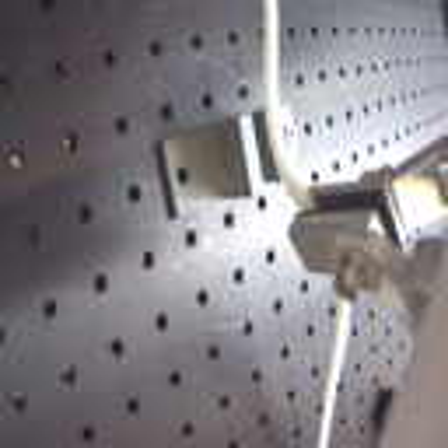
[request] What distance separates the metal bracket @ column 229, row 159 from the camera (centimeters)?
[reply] 17.8 centimeters
